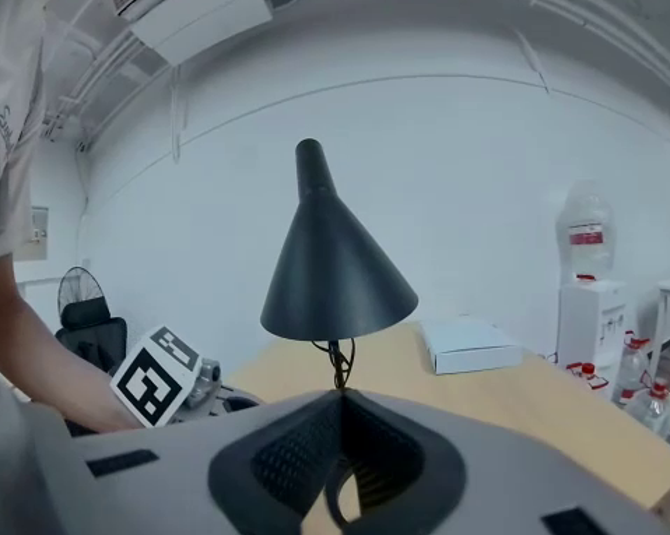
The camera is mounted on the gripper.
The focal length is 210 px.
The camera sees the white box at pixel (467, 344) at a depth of 0.476 m.
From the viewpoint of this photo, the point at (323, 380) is 0.561 m away.
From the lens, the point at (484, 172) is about 0.921 m away.
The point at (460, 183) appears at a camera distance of 0.950 m.
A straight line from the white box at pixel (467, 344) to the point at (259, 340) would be 1.090 m long.
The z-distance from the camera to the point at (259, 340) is 1.175 m.
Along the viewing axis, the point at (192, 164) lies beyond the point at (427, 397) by 0.882 m.
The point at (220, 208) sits 1.219 m from the camera.
